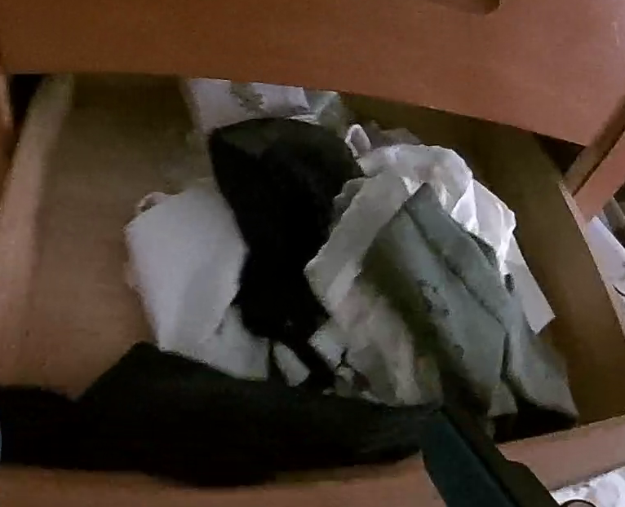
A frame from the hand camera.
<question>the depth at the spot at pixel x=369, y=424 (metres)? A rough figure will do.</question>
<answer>Maybe 0.16 m.</answer>
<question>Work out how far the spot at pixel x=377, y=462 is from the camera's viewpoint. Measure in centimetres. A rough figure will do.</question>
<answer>Estimated at 15 cm.</answer>
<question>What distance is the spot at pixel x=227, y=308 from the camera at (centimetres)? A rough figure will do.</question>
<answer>About 24 cm from the camera.</answer>
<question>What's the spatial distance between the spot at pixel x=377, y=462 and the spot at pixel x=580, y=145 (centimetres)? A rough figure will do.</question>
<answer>roughly 29 cm</answer>
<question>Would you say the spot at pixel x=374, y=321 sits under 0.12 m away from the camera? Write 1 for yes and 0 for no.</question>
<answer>0</answer>
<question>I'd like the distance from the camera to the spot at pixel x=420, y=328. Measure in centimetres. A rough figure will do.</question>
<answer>Around 21 cm.</answer>
